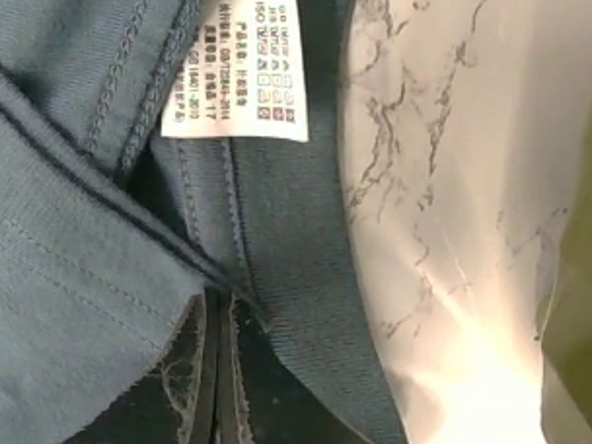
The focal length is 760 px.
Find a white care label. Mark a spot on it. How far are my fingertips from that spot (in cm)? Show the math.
Where the fingertips would meet: pixel (218, 316), depth: about 14.9 cm
White care label: pixel (236, 63), depth: about 13.7 cm
Forward = object depth - fingertip depth = 13.7 - 14.9 = -1.2 cm
Right of the fingertips: about 0.3 cm
Down from the fingertips: about -4.7 cm
Straight-line distance = sqrt(forward^2 + right^2 + down^2) = sqrt((-1.2)^2 + 0.3^2 + (-4.7)^2) = 4.9 cm
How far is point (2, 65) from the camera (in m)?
0.141
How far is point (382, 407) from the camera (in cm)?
16.0
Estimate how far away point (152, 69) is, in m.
0.138
